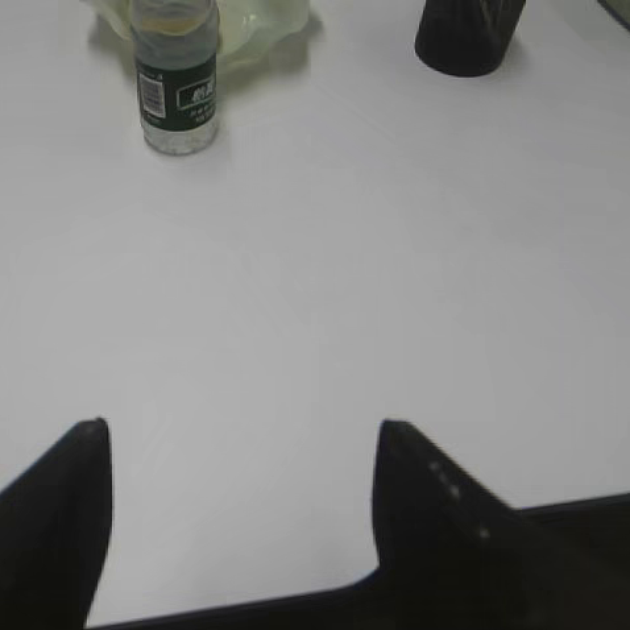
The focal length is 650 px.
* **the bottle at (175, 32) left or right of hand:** Left
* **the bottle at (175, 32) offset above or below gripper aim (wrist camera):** 8.2 cm up
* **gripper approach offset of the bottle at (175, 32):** 35.7 cm
